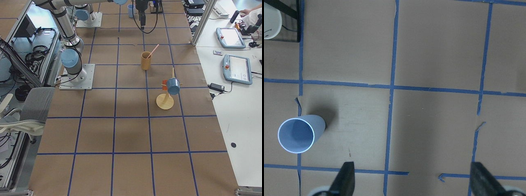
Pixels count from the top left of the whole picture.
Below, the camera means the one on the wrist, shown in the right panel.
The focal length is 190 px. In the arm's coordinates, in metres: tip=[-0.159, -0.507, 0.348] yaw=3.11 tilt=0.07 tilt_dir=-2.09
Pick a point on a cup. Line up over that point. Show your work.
Cup: at (295, 134)
Where the gripper would land: (397, 113)
Gap right in the image ~ -0.250 m
Gap up in the image ~ -0.039 m
Image right, in the arm's axes = (cos(yaw), sin(yaw)) = (cos(3.11), sin(3.11)) = (-1.000, 0.032)
Image up, in the arm's axes = (-sin(yaw), cos(yaw)) = (-0.032, -1.000)
Move = gap right * image right + gap up * image up = -0.250 * (-1.000, 0.032) + (-0.039) * (-0.032, -1.000) = (0.251, 0.031) m
New position = tip + move = (-0.159, -0.507) + (0.251, 0.031) = (0.092, -0.476) m
Distance to move = sqrt(0.251**2 + 0.031**2) = 0.253 m
Lined up before moving (within 0.02 m)? 0.253 >= 0.02, so no
